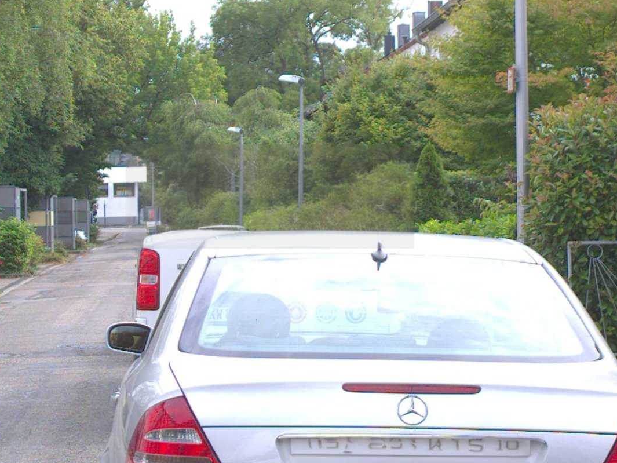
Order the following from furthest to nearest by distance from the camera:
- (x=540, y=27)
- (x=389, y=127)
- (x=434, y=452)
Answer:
(x=389, y=127) → (x=540, y=27) → (x=434, y=452)

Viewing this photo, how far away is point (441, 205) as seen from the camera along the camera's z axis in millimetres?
24558

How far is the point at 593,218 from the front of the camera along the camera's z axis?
15.1m

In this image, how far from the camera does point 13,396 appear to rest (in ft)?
54.6

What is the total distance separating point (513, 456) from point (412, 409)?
1.00 ft

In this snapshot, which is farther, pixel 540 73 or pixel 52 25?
pixel 52 25

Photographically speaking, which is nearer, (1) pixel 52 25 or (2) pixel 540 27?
(2) pixel 540 27

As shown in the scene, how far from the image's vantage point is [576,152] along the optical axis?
49.8 ft

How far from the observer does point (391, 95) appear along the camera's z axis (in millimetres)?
35669

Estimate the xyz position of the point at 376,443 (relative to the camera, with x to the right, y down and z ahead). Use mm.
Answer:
(187, 580, 5475)

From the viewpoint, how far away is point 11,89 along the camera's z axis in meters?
48.8

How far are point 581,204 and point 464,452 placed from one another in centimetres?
981

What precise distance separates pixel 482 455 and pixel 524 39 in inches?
552

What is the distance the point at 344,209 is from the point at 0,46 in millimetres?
38034

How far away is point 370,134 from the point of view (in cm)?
3561

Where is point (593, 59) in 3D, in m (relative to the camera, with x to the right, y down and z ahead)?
(2.80, -1.68, 19.62)

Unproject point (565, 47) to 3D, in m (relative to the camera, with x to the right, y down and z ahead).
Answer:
(2.54, -1.81, 19.74)

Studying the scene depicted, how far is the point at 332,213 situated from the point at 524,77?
5738 mm

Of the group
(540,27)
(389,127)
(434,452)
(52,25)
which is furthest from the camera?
(52,25)

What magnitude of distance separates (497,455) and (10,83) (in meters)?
44.2

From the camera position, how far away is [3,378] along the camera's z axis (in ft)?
61.1

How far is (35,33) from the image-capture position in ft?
159
